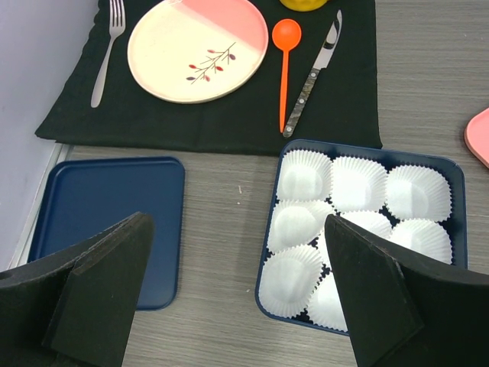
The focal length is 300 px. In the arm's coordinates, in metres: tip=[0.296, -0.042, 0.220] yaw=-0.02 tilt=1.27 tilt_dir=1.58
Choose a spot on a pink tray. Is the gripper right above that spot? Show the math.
Pink tray: pixel (477, 128)
Going straight down, the gripper lands at: (257, 269)
Offset right in the image ≈ 0.269 m
Offset up in the image ≈ 0.158 m
Image right, in the arm's axes = (cos(yaw), sin(yaw)) = (cos(-0.02), sin(-0.02)) = (1.000, -0.020)
Image up, in the arm's axes = (-sin(yaw), cos(yaw)) = (0.020, 1.000)
Move = offset right × image right + offset up × image up = 0.269 × (1.000, -0.020) + 0.158 × (0.020, 1.000) = (0.272, 0.153) m
Goal = tip + move = (0.296, -0.042) + (0.272, 0.153) = (0.568, 0.111) m
Length of the move = √(0.272² + 0.153²) = 0.312 m
Lined up (within 0.02 m)? 0.312 ≥ 0.02, so no
